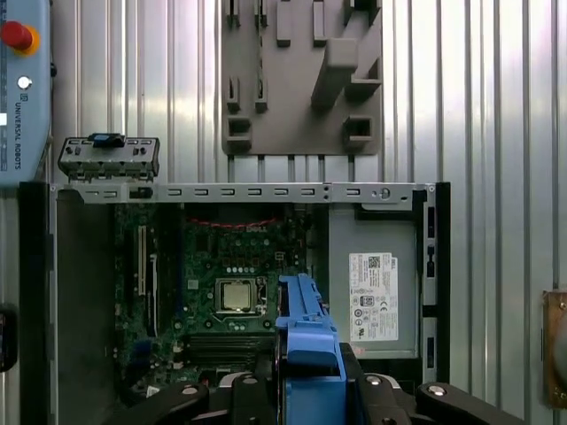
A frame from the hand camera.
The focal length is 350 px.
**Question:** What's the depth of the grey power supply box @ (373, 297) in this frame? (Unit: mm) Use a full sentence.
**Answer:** The estimated depth of the grey power supply box @ (373, 297) from the camera is 306 mm.

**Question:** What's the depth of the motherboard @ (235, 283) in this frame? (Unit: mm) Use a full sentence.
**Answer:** The estimated depth of the motherboard @ (235, 283) from the camera is 438 mm.

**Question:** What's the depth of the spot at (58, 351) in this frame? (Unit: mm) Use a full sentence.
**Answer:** The estimated depth of the spot at (58, 351) from the camera is 295 mm.

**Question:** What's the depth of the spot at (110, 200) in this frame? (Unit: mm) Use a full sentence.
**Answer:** The estimated depth of the spot at (110, 200) from the camera is 286 mm.

